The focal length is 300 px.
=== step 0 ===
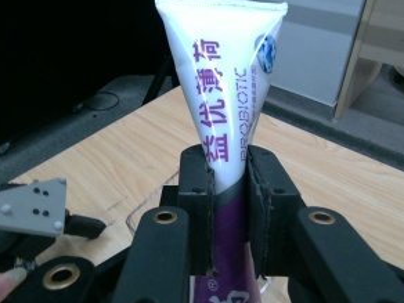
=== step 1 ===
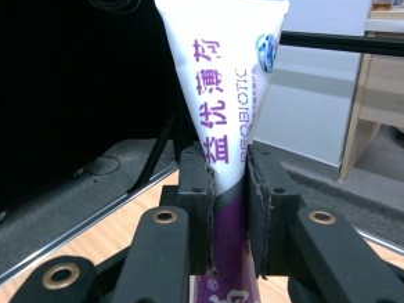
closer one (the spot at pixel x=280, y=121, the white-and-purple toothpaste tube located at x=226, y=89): the white-and-purple toothpaste tube located at x=226, y=89
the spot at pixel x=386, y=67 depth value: 3.7 ft
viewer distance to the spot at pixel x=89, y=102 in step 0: 5.8 ft
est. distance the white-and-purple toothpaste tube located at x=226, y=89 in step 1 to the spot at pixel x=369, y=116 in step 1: 4.4 ft
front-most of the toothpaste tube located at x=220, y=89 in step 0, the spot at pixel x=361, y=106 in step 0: the toothpaste tube located at x=220, y=89 in step 0
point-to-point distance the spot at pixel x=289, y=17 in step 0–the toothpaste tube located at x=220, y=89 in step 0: 4.7 ft
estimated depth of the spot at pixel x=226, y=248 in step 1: 0.3 ft
